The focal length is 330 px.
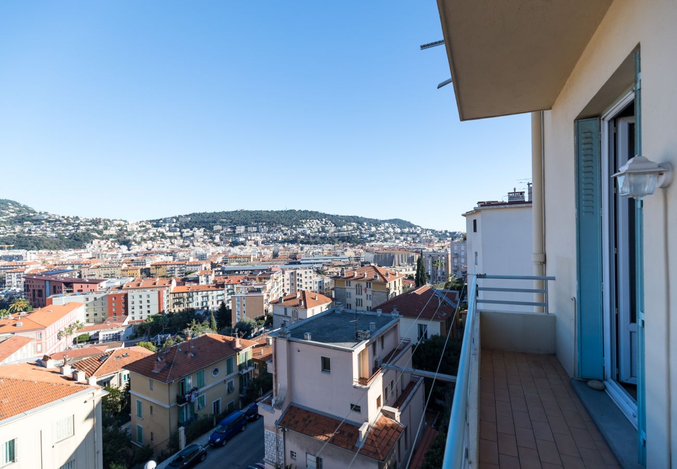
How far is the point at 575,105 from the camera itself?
2689 mm

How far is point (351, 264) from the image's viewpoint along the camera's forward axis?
250 ft

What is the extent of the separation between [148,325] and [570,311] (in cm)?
4976

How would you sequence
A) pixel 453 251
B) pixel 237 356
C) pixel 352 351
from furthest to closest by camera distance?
pixel 453 251 > pixel 237 356 > pixel 352 351

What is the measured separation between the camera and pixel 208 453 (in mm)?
14875

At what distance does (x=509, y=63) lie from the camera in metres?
2.51

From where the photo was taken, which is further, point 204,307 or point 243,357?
point 204,307

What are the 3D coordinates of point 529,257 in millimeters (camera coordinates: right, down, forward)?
(6224, 754, 10672)

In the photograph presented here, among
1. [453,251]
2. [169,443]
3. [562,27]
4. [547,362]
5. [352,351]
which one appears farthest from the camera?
[453,251]

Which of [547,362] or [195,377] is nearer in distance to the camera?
[547,362]

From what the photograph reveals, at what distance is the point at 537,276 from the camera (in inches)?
133

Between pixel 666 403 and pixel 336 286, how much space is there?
38375 mm

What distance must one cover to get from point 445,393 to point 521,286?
23.2 feet

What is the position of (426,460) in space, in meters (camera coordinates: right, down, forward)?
(2.55, 6.53, 9.47)

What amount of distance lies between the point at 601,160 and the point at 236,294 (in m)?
45.5

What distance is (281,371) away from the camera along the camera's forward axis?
470 inches

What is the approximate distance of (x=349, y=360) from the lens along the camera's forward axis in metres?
10.6

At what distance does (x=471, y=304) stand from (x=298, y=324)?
473 inches

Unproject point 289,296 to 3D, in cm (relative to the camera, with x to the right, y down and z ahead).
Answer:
(-541, 684, 3606)

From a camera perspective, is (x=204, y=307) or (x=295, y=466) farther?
(x=204, y=307)

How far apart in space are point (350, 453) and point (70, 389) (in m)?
9.61

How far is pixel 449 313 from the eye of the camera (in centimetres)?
2016

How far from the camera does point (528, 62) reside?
252 centimetres
